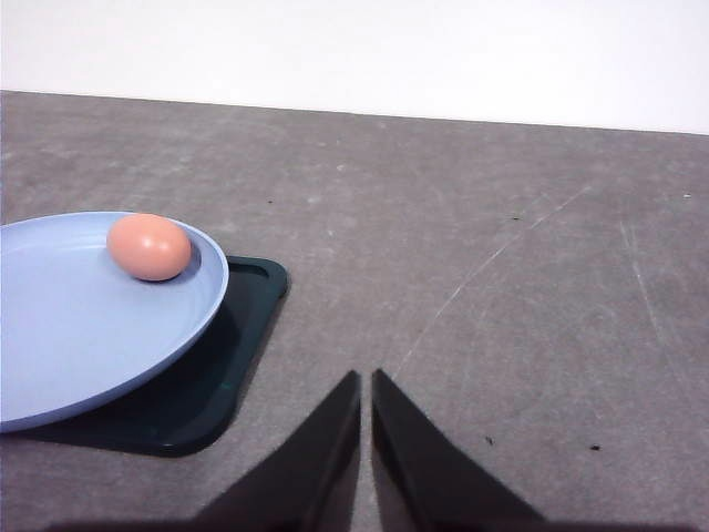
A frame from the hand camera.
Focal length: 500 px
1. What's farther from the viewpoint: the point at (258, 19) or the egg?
the point at (258, 19)
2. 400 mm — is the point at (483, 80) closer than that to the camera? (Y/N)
N
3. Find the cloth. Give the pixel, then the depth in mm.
not in this picture
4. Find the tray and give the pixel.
(222, 388)
